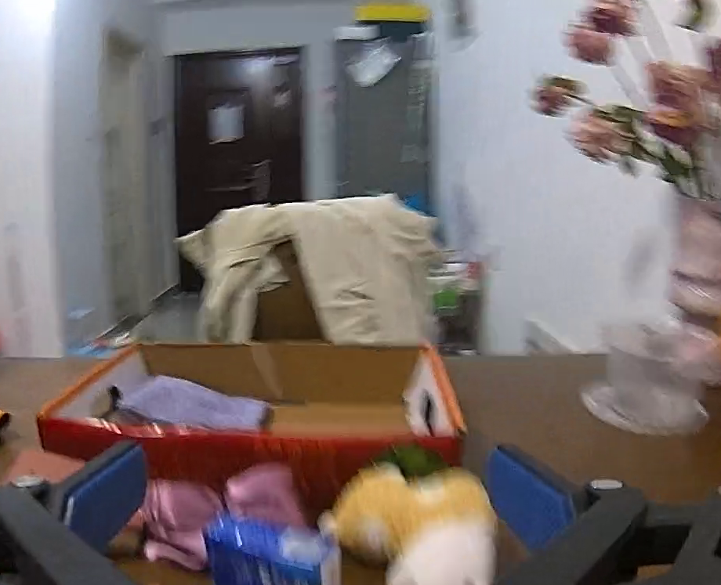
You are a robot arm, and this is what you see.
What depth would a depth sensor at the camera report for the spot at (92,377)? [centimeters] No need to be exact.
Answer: 51
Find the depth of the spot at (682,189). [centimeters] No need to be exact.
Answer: 69
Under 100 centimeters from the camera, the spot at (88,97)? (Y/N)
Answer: N
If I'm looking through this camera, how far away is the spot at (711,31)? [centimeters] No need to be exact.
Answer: 72
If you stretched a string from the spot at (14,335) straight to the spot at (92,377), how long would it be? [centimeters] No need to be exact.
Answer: 279
